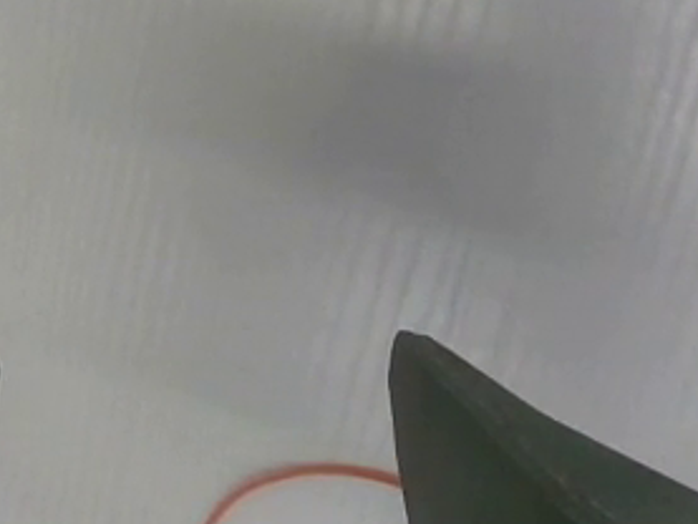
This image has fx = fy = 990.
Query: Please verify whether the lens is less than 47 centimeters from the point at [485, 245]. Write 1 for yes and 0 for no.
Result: 1
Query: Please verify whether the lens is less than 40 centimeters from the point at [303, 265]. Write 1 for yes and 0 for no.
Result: 1
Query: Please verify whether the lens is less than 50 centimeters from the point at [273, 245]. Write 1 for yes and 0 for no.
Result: 1
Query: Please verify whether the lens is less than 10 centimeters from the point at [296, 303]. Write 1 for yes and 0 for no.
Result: 0
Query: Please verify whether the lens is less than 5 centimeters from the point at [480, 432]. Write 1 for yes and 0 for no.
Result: 0
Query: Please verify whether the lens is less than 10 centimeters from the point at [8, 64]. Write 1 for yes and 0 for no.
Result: 0
